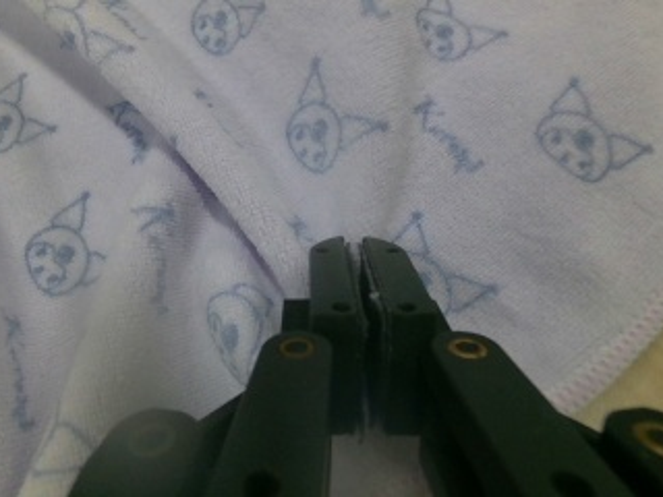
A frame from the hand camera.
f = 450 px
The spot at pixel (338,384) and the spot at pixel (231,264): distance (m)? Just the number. 0.049
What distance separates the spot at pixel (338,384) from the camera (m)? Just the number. 0.077
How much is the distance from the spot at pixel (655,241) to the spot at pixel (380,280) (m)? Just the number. 0.067
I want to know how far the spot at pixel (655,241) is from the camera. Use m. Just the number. 0.103
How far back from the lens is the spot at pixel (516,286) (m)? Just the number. 0.105
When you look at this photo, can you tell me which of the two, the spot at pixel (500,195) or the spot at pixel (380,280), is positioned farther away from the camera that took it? spot at pixel (500,195)
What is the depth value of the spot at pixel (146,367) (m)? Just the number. 0.098
